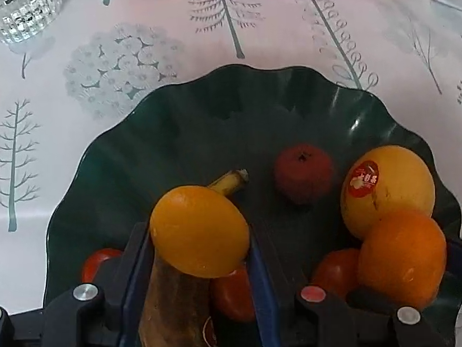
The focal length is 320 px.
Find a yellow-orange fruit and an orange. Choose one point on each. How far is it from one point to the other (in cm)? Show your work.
Yellow-orange fruit: at (199, 231), depth ≈ 10.5 cm
Orange: at (401, 258), depth ≈ 10.5 cm
Difference in the image plane ≈ 8.3 cm
Depth difference = 10.5 − 10.5 = 0.0 cm
Straight-line distance = √(difference in the image plane² + depth difference²) = √(8.3² + 0.0²) = 8.3 cm
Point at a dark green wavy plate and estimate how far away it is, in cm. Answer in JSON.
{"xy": [196, 110], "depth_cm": 18.7}
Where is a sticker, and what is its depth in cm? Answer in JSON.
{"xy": [363, 178], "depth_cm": 14.9}
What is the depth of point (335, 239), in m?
0.167
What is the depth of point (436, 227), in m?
0.109
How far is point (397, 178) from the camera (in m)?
0.136
